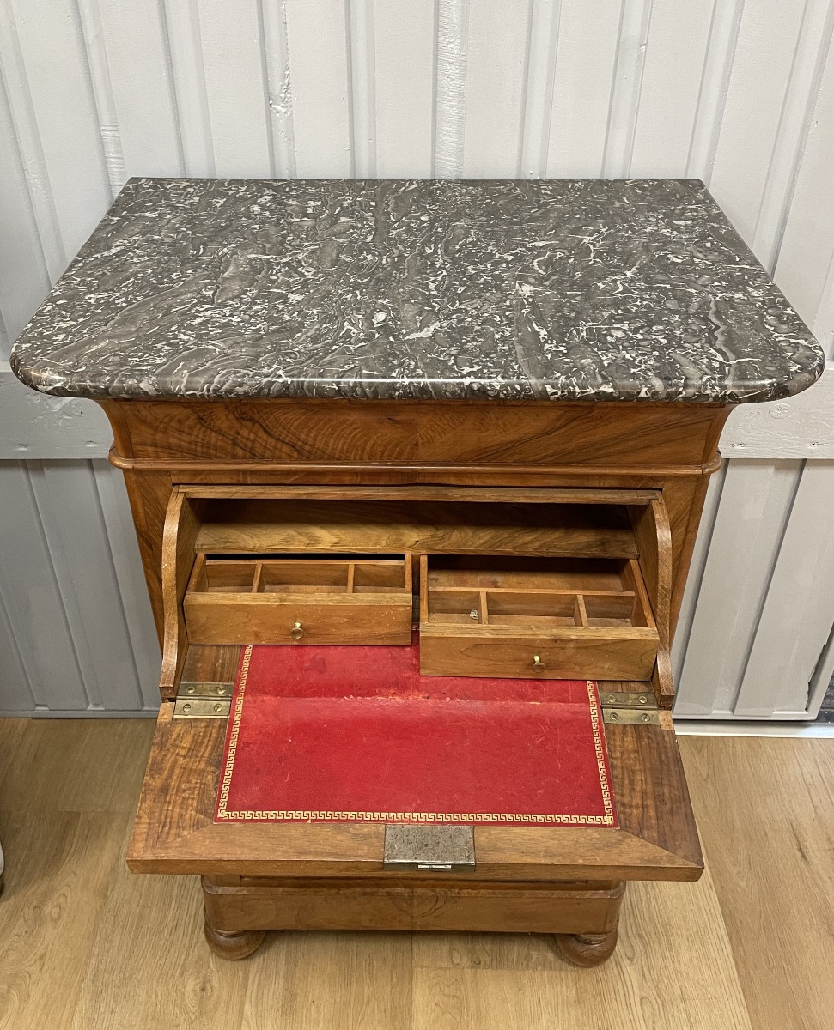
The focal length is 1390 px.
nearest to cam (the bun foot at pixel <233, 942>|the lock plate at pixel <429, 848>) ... The lock plate
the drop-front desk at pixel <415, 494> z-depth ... 1.30 metres
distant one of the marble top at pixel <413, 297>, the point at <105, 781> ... The point at <105, 781>
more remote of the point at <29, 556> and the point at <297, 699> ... The point at <29, 556>
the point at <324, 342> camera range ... 1.22 metres
